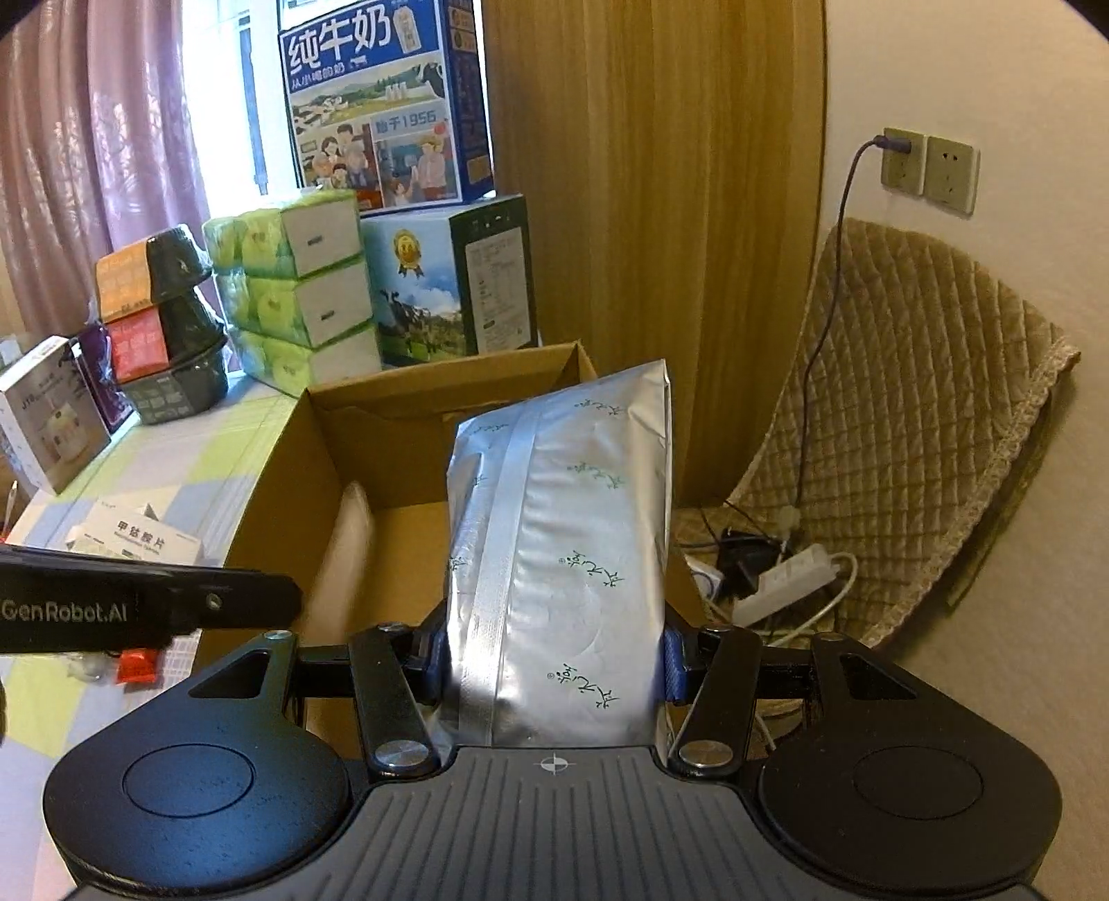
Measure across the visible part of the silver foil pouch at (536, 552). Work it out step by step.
Actual span ≈ 5.3 cm
Endpoints: (450, 548), (666, 559)
Span in the image = √((666 − 450)² + (559 − 548)²) = 216 px
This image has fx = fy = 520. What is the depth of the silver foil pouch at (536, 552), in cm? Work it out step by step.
Distance = focal length × actual span / span in the image = 520 × 5.3 / 216 = 12.8 cm
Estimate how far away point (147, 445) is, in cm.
56.5
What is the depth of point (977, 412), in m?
0.39
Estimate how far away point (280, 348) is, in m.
0.56
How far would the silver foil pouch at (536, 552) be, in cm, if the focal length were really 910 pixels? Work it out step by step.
Distance = focal length × actual span / span in the image = 910 × 5.3 / 216 = 22.3 cm
